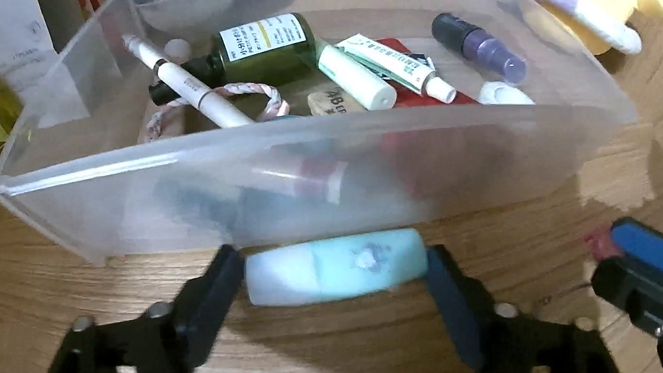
[request] dist the pale blue tube at (329, 269) to the white pen at (189, 88)? Give it in cm.
[reply] ~10.2cm
[request] Before I do anything, I need to know how wide the pale blue tube at (329, 269) is. Give it in cm.
[reply] ~2.4cm
[request] how far away is the white pen at (189, 88) from the camera in this shot
Give it in cm.
[reply] ~12.4cm
